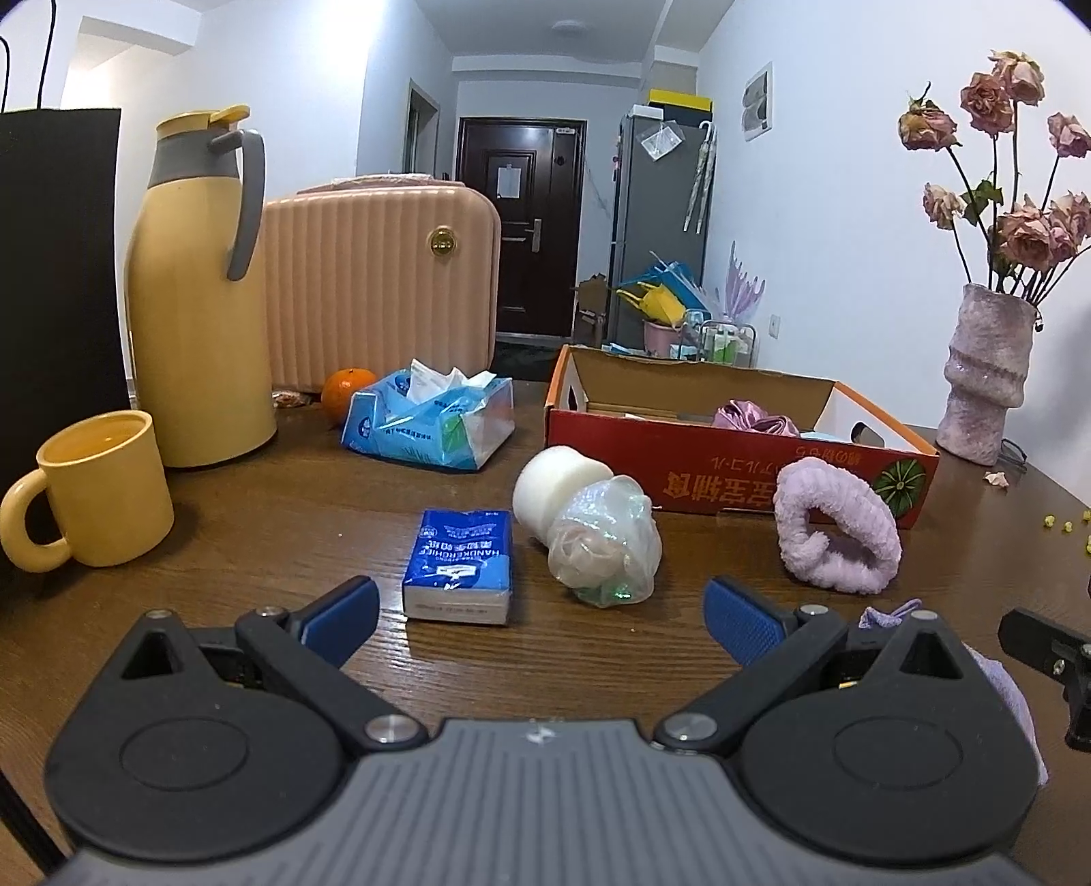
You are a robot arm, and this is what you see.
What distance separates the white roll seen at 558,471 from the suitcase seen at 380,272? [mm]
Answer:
About 327 mm.
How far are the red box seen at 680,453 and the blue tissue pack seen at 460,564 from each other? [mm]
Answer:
About 175 mm.
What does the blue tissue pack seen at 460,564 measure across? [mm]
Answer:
About 52 mm.
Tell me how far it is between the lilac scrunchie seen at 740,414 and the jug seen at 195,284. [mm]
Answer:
About 496 mm.
